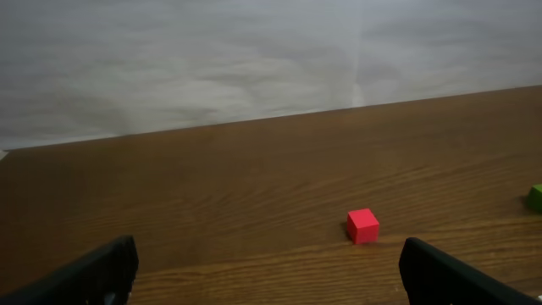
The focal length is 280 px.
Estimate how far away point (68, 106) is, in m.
0.592
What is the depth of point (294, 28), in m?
0.560
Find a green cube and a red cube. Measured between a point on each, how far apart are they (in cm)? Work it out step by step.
Green cube: pixel (535, 196), depth ≈ 32.8 cm
Red cube: pixel (363, 226), depth ≈ 30.1 cm
Difference across the image ≈ 21.9 cm
Depth difference = 32.8 - 30.1 = 2.7 cm
Distance = √(difference across the image² + depth difference²) = √(21.9² + 2.7²) = 22.1 cm
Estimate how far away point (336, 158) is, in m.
0.467
